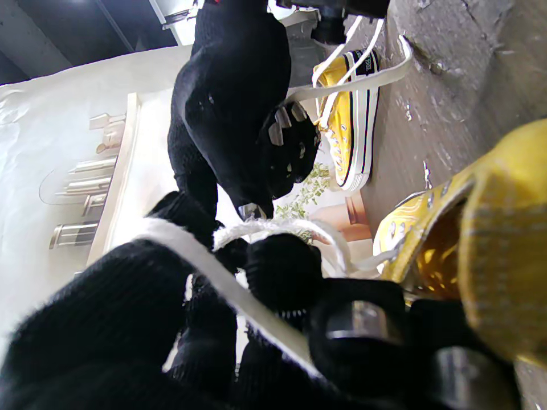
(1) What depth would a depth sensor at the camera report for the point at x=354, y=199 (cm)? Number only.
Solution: 56.5
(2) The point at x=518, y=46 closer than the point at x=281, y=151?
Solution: yes
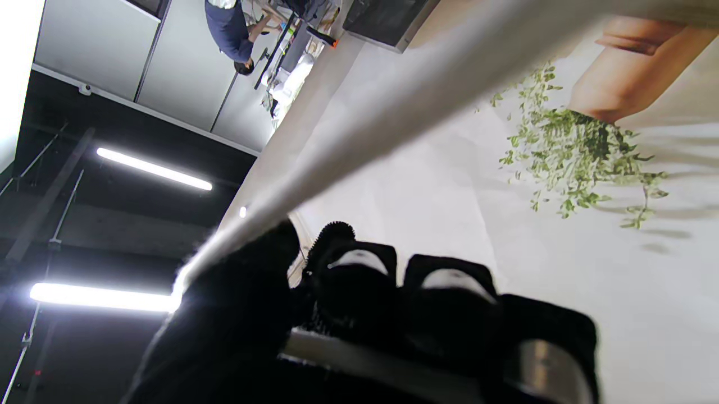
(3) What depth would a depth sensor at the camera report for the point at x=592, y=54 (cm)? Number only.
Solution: 34.8
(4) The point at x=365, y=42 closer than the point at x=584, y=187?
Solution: no
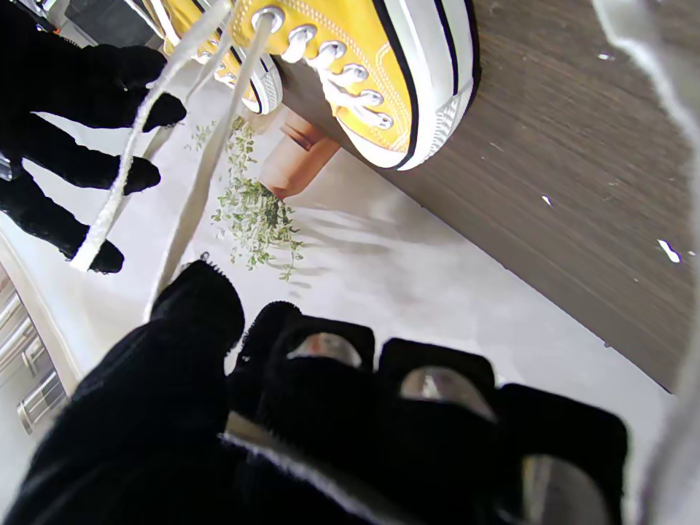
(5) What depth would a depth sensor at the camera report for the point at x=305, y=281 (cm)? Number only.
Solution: 50.0
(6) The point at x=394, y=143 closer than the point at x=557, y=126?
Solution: no
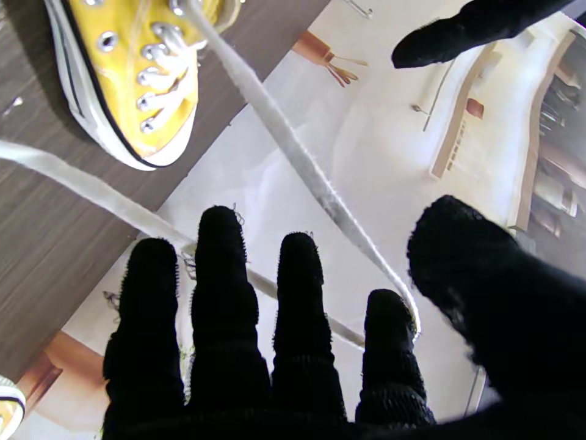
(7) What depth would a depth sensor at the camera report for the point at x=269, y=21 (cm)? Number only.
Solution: 40.7
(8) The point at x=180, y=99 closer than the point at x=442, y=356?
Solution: yes
